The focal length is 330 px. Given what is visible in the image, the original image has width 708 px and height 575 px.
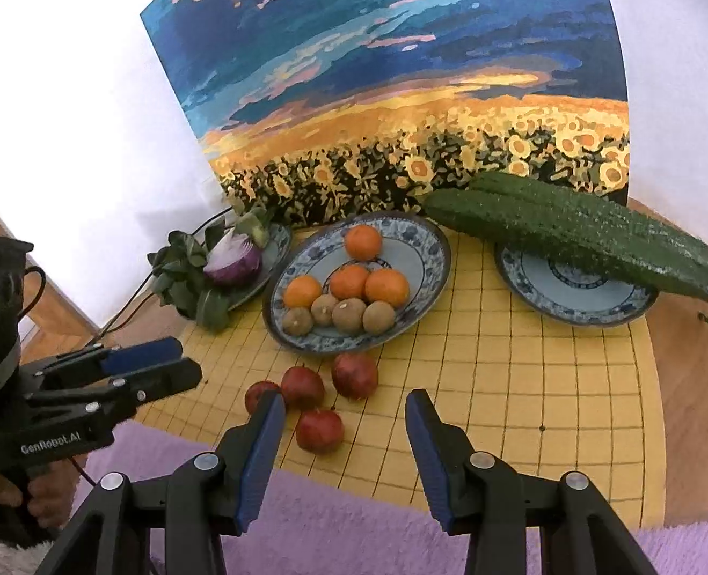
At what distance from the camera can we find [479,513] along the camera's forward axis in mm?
58

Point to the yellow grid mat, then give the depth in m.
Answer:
[534, 382], 0.181 m

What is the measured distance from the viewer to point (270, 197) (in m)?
0.411

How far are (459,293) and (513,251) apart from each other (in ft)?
0.202

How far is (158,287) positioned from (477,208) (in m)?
0.336

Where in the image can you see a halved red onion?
(233, 262)

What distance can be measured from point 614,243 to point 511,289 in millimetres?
87

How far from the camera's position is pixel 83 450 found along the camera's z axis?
0.306 ft

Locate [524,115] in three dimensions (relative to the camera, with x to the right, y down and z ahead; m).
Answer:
(0.151, -0.156, 0.237)

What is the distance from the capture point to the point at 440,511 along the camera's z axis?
2.56 inches

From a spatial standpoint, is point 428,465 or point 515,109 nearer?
point 428,465

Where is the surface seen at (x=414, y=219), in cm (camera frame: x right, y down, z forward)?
(5.9, -6.7, 31.5)

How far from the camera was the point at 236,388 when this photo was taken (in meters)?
0.267

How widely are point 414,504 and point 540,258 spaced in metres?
0.210

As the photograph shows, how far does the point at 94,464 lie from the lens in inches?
9.90

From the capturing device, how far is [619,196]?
9.31 inches

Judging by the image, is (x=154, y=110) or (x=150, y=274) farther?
(x=150, y=274)

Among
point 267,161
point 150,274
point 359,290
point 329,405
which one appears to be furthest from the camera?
point 150,274

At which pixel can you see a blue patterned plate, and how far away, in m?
[427, 253], 0.288 m

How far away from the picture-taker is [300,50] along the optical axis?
264 millimetres

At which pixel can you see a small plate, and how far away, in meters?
[577, 296], 0.205 meters
